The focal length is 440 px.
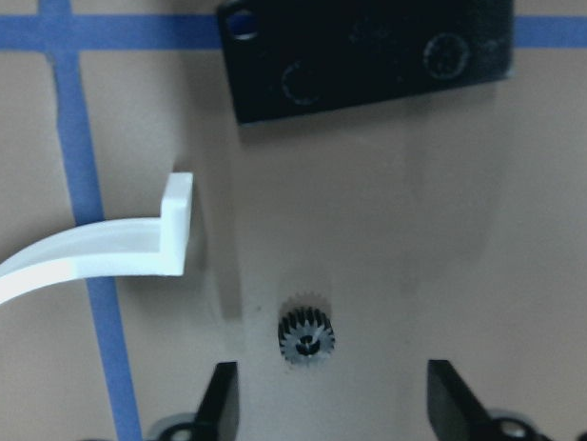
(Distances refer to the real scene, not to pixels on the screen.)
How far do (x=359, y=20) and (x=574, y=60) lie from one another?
0.266 ft

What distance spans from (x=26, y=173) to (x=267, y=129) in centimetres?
7.8

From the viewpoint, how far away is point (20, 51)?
0.128 m

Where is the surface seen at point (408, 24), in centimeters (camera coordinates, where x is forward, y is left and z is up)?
(12.7, -3.3, 5.7)

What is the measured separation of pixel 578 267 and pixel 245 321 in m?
0.139

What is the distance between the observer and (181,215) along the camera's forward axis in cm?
13.3

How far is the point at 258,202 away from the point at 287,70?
0.046 m

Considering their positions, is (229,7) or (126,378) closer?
(229,7)

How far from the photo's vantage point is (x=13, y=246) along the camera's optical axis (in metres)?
0.149

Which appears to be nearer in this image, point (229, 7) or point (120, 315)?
point (229, 7)

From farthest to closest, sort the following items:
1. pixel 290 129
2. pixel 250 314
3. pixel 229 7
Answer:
1. pixel 250 314
2. pixel 290 129
3. pixel 229 7

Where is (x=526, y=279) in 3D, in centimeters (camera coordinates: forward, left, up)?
(18.0, -9.6, -2.4)

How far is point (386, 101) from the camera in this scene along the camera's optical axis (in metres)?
0.136

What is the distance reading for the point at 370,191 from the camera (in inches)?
6.19

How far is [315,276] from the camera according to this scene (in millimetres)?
167

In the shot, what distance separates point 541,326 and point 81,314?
188 mm

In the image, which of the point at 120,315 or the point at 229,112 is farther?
the point at 120,315

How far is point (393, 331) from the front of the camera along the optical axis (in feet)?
0.594

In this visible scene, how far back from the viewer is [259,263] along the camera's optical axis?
0.162 m

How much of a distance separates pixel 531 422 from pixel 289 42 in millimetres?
207

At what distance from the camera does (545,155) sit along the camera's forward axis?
16.1 cm

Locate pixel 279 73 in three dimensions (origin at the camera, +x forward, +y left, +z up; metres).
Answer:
(0.129, 0.004, 0.043)

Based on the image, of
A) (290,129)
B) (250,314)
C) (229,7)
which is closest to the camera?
(229,7)
